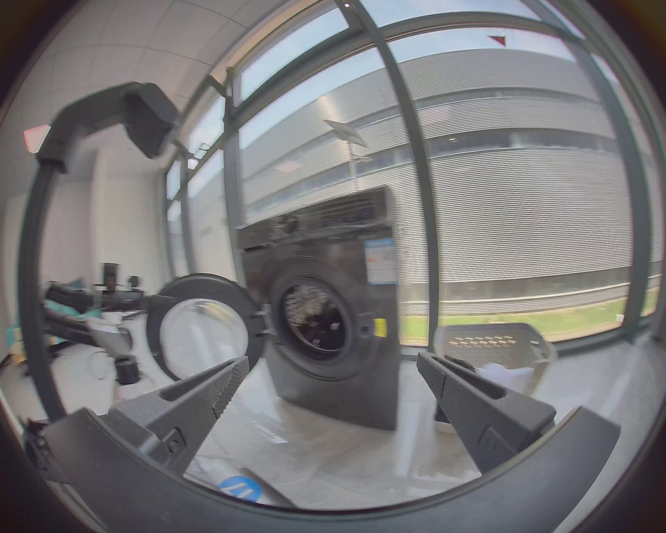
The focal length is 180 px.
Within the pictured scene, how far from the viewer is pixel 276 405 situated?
26.57 inches

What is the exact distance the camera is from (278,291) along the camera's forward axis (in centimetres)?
61.0

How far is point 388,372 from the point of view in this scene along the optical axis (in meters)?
0.470

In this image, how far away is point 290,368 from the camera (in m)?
0.659

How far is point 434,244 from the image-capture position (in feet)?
2.259

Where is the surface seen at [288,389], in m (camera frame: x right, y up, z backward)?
(-0.189, -0.548, -0.689)

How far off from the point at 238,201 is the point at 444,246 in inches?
62.51

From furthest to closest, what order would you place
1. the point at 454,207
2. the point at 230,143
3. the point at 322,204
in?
1. the point at 230,143
2. the point at 454,207
3. the point at 322,204

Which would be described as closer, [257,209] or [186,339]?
[186,339]

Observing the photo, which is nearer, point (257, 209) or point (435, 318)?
point (435, 318)

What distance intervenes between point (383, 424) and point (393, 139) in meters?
1.260

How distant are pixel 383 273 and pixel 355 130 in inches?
34.90

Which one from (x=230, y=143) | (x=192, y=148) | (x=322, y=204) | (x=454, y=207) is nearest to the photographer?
(x=322, y=204)

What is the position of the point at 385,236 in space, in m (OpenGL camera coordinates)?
(0.129, 0.071, -0.414)

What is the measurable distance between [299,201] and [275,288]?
71.9 centimetres

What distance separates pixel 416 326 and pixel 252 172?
161.9 centimetres

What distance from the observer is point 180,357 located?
0.461 metres

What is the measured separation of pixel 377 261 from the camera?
17.14 inches

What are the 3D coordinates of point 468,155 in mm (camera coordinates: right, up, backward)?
(621, 499, -606)

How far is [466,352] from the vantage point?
51.6cm

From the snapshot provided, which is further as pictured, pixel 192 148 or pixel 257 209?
pixel 192 148

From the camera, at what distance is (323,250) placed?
0.492 metres

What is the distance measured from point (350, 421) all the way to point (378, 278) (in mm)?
598
